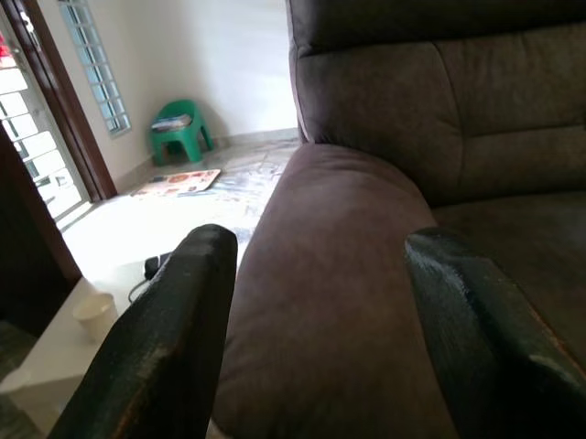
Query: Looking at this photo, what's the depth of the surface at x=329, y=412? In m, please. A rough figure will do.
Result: 0.26 m
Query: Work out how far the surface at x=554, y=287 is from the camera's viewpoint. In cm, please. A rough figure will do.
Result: 47 cm
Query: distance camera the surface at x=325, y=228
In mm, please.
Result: 424 mm
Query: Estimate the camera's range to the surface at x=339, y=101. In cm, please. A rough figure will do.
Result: 73 cm
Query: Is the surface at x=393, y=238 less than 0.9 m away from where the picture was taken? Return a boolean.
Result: true
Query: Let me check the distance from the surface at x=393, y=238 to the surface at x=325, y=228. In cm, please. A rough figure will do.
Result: 8 cm
